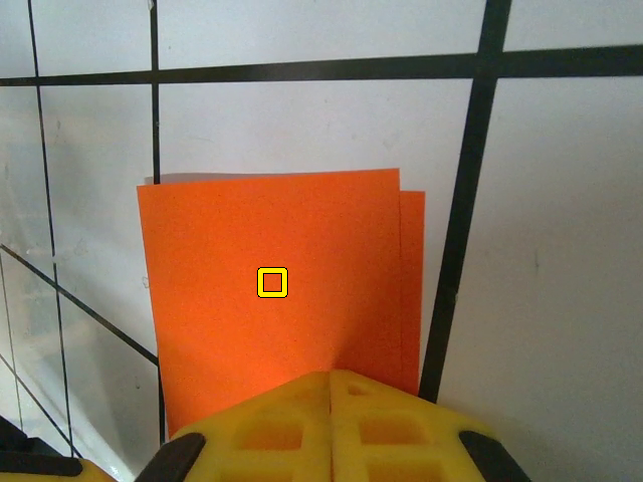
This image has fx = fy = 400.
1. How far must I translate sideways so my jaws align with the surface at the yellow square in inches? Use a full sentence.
The side offset from the fingertips to the surface at the yellow square works out to 0.6 inches to the left.
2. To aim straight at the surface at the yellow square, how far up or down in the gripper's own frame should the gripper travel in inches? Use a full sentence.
Looking through the wrist camera, the vertical separation between the gripper's forward line and the surface at the yellow square is 0.7 inches up.
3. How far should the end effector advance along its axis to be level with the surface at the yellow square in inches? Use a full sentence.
Along where the gripper points, the separation between its tips and the surface at the yellow square is 0.8 inches.
